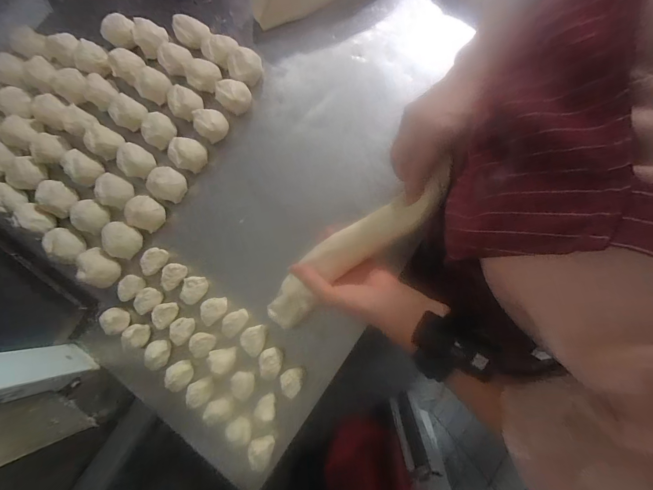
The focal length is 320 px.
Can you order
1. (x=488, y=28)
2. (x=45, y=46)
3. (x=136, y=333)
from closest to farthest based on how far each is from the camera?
(x=488, y=28)
(x=136, y=333)
(x=45, y=46)

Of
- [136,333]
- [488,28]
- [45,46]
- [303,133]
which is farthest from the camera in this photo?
[45,46]

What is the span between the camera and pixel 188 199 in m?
0.504

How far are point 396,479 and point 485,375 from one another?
551mm

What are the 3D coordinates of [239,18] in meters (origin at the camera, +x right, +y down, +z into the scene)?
(-0.148, -0.387, 0.551)

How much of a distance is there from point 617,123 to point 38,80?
737mm

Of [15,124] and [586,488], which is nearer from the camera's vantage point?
[586,488]

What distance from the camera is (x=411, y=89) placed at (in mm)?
503

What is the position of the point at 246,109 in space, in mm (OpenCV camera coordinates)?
(-126, -213, 508)

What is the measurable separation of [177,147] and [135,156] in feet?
0.232

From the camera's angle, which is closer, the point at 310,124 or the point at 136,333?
the point at 136,333

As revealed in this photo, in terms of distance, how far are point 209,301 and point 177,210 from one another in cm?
16.3

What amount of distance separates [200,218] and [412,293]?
33.5cm

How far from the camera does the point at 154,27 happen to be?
1.758 ft

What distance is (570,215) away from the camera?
16.0cm

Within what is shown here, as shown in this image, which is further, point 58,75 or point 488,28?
point 58,75

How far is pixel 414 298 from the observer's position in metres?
0.347

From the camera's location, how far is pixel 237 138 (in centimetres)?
51.5

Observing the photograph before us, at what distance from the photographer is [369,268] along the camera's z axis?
1.341ft

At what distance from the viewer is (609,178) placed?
14.7 cm

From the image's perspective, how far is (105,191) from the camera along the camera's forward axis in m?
0.473

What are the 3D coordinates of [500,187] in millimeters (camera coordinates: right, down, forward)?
(109, -36, 201)

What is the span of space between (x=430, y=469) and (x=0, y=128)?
3.327 feet
